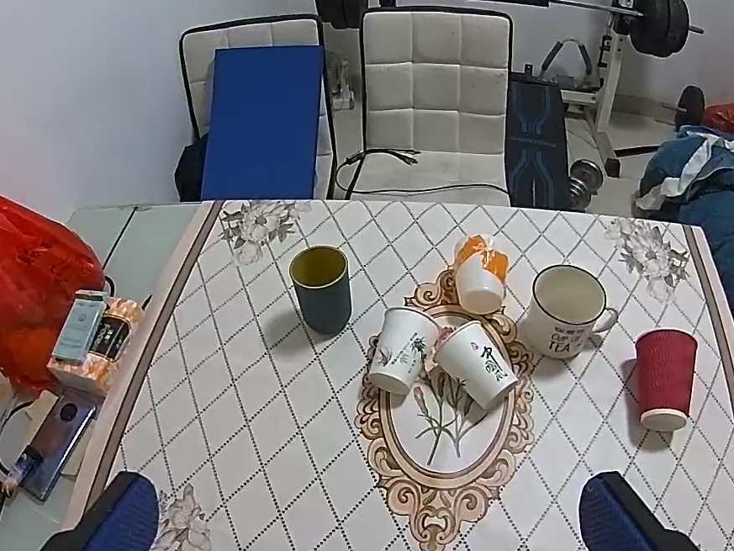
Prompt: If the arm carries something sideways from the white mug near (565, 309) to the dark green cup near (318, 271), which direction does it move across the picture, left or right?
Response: left

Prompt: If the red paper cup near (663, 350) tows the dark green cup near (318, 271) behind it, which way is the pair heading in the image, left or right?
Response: right

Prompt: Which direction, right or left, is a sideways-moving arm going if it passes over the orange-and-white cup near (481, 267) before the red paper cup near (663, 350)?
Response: right

